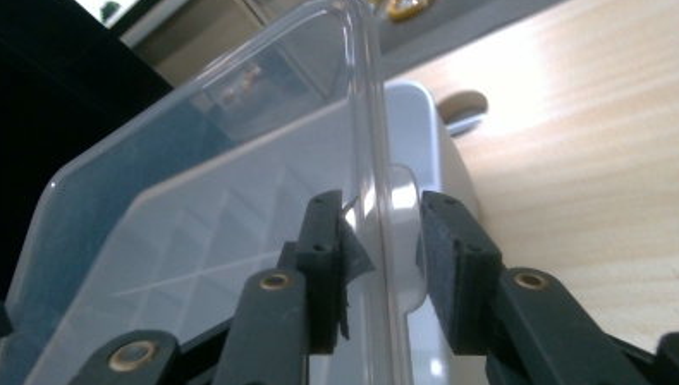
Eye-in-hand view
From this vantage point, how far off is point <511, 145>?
Measured from the camera, point <511, 145> is 23.9 cm away.
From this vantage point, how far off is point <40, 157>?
Measured from the camera, point <40, 157> is 122.6 cm away.
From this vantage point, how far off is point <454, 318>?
Measured from the camera, point <454, 318> is 7.5 cm away.
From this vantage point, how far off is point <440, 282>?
Measured from the camera, point <440, 282> is 8.1 cm away.
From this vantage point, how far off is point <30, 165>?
Measured from the camera, point <30, 165> is 120.0 cm away.
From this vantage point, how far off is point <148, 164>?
Measured from the camera, point <148, 164> is 26.3 cm away.
